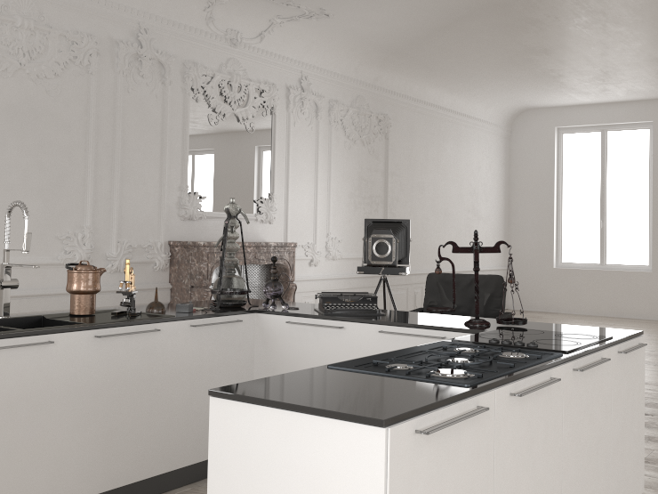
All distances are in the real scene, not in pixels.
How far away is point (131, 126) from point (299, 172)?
2.65 metres

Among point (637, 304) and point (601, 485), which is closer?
point (601, 485)

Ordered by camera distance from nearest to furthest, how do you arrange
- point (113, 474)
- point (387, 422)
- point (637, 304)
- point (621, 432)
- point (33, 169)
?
point (387, 422) < point (621, 432) < point (113, 474) < point (33, 169) < point (637, 304)

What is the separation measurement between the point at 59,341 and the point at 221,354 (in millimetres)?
1065

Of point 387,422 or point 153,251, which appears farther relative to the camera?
point 153,251

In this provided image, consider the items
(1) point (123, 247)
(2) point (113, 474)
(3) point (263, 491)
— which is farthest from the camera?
(1) point (123, 247)

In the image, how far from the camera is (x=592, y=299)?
1416 centimetres

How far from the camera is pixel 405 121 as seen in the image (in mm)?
11771

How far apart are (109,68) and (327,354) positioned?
168 inches

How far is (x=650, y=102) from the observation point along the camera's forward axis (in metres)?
13.5

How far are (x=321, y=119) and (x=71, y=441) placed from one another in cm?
698

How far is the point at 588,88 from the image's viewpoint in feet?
41.5

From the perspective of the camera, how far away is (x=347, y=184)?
1055cm

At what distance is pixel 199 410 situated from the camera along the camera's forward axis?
4259mm

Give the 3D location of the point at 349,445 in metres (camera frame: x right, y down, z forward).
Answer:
(0.05, 0.49, 1.96)

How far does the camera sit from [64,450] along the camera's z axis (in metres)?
3.58

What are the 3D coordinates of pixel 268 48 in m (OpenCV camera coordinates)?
(-0.71, -2.32, 9.10)

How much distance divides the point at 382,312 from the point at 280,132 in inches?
207

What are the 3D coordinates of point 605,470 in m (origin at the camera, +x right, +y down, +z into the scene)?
(1.17, 0.94, 3.36)

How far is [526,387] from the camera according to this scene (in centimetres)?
262

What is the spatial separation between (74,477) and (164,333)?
0.80 metres

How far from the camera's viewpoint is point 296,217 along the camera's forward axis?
31.7 ft

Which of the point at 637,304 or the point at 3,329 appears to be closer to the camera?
the point at 3,329
